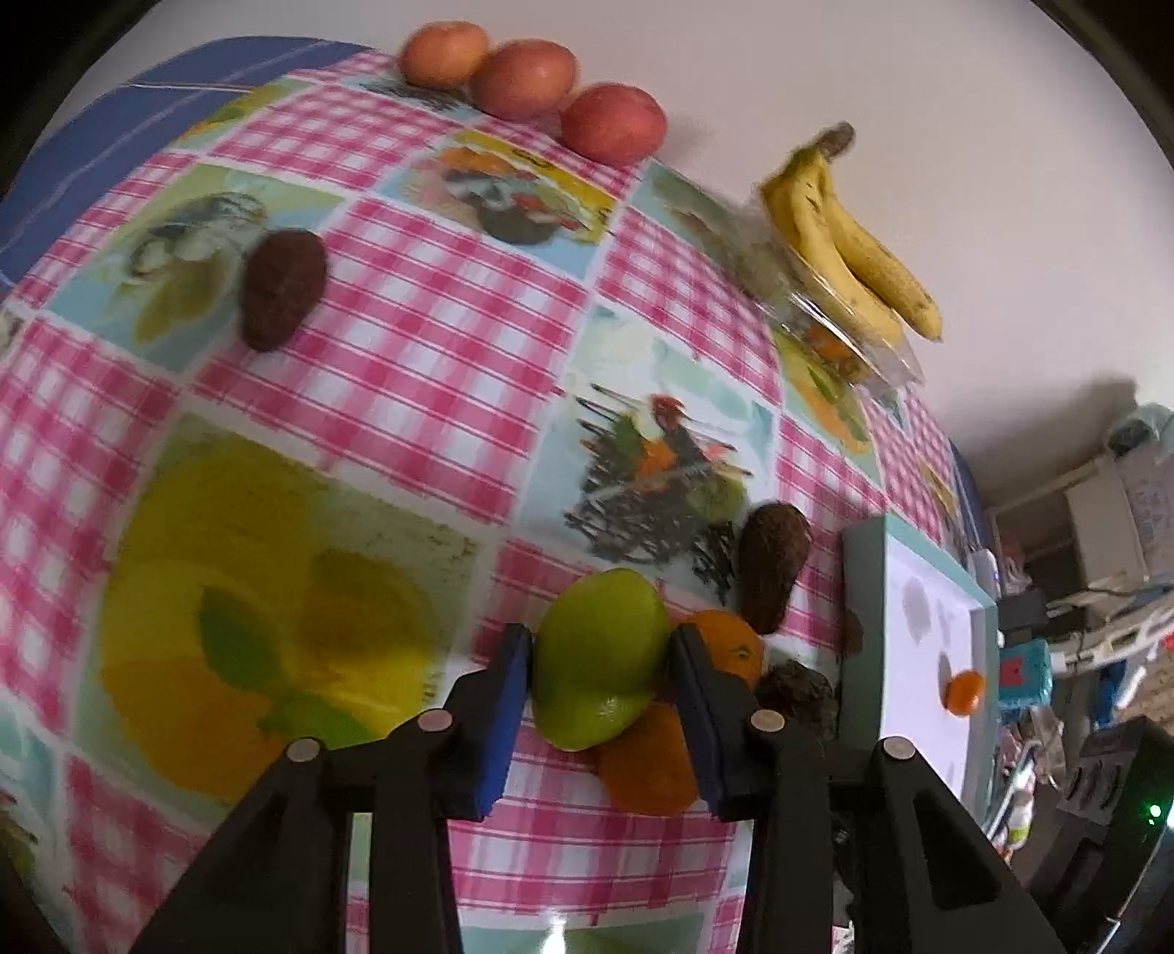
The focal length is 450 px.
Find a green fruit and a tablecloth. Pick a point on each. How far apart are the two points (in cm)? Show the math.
Green fruit: at (599, 661), depth ≈ 10.4 cm
Tablecloth: at (412, 353), depth ≈ 14.4 cm
Offset in the image plane ≈ 11.4 cm
Depth offset = 14.4 - 10.4 = 4.0 cm
Distance = √(offset in the image plane² + depth offset²) = √(11.4² + 4.0²) = 12.1 cm
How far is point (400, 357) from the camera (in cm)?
14.2
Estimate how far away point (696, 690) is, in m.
0.09
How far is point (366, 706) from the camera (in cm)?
10.5
